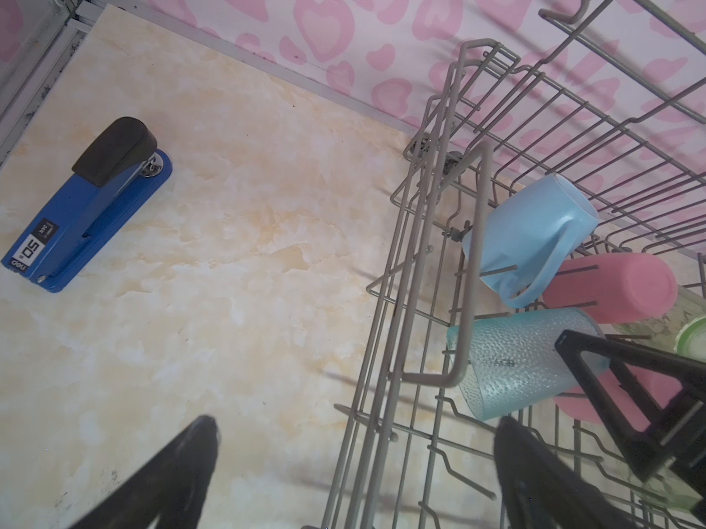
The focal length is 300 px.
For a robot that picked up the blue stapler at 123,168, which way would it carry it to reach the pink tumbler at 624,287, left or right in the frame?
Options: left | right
right

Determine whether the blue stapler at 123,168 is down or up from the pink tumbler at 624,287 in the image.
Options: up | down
up

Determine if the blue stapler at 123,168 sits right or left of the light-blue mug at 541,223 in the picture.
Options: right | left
left

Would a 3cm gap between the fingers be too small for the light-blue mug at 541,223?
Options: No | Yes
Yes

